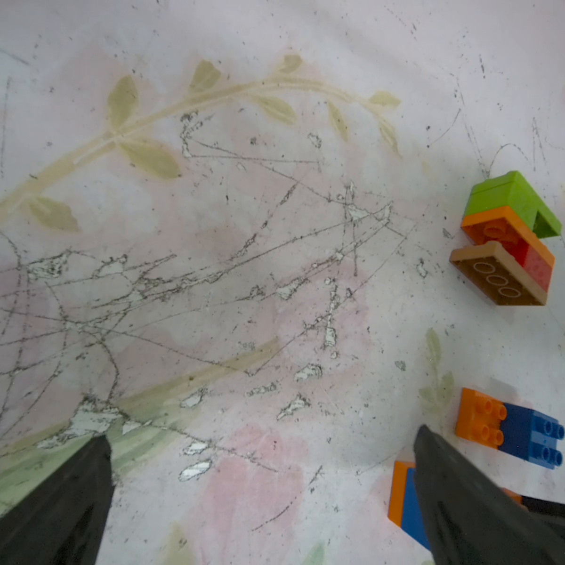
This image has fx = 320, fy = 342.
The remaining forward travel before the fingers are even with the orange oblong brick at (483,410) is 91 mm.
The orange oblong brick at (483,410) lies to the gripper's right.
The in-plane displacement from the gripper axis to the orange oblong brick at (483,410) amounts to 148 mm to the right and 86 mm down.
